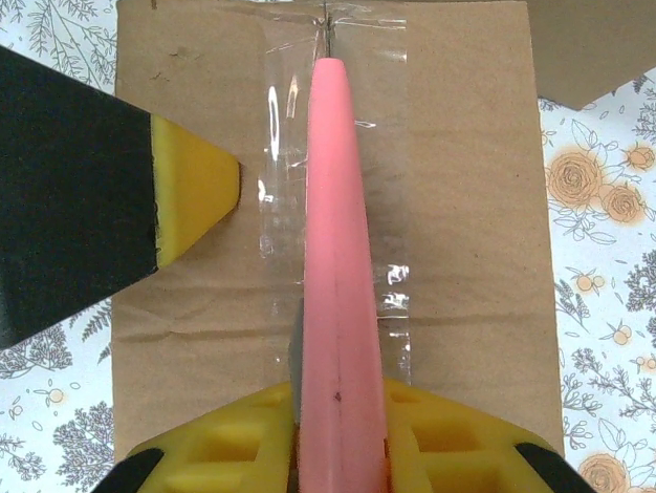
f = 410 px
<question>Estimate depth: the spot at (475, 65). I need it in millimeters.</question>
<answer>127</answer>
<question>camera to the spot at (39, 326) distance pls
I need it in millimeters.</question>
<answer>82</answer>
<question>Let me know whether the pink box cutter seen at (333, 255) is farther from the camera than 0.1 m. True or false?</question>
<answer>False.</answer>
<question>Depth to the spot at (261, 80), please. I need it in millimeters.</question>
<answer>124</answer>
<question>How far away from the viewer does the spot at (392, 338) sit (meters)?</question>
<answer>0.122</answer>
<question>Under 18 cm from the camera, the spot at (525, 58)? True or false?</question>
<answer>True.</answer>
